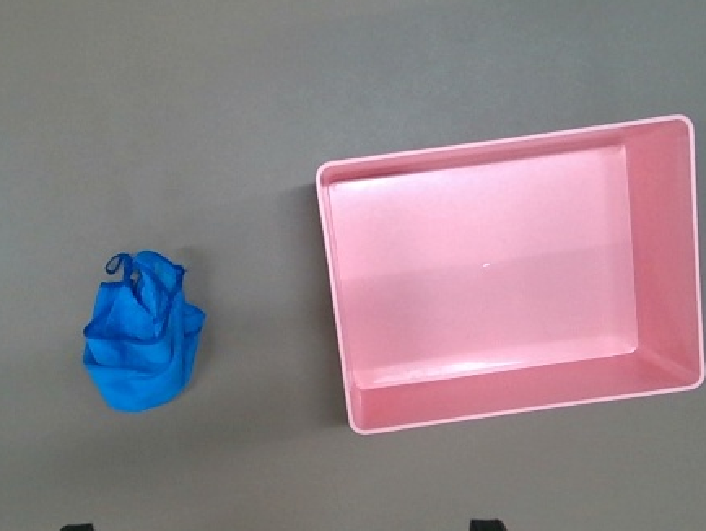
[request] How far off is pixel (641, 258) from pixel (36, 360) (inches)?
[reply] 24.7
[request] How far away does pixel (36, 360) sit from the point where this was shot (inches)?
[reply] 25.1
[request] How far apart are pixel (534, 308) and pixel (601, 437) in real space, point to point (inches)?
[reply] 6.2
[request] Looking at this photo, what's the depth of pixel (534, 308) (inches)?
[reply] 25.7
[request] What depth would a depth sensor at the camera report for pixel (425, 277) (inches)?
[reply] 25.4
